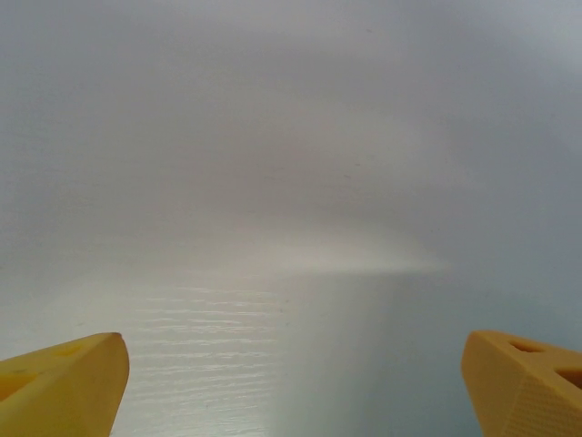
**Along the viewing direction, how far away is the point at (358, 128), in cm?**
17.7

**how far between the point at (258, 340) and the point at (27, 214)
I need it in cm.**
9.6

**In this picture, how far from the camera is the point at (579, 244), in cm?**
25.3

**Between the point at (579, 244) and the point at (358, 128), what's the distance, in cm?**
20.1

